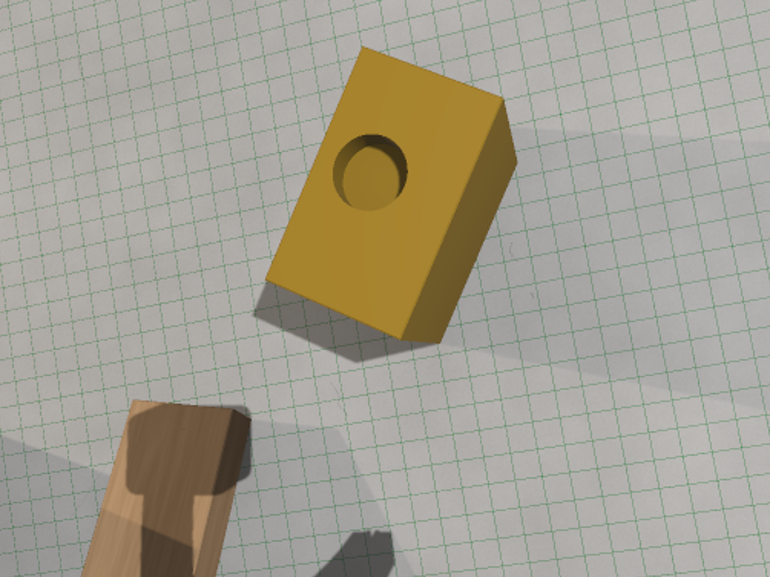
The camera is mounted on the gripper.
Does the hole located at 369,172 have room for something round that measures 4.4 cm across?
no
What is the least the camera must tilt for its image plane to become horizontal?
16 deg
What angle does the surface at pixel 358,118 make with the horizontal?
0 deg
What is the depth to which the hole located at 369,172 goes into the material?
1.0 cm
